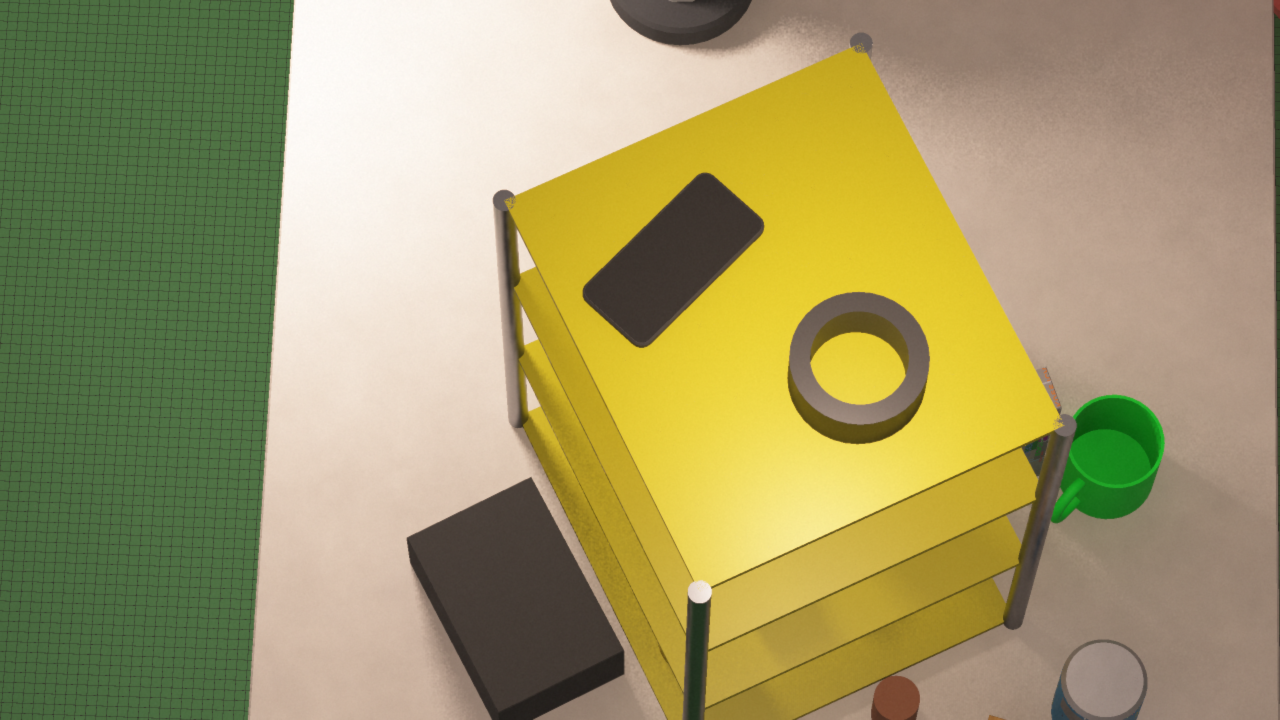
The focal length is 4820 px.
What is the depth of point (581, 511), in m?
4.265
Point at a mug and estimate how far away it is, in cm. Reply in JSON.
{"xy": [1110, 459], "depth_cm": 428.6}
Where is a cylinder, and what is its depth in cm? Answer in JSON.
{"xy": [895, 699], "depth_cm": 416.2}
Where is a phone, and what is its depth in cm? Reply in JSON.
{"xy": [673, 260], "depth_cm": 377.1}
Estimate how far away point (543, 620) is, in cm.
416.0
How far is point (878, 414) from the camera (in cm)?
368.7
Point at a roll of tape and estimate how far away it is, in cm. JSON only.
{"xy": [860, 320], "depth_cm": 373.4}
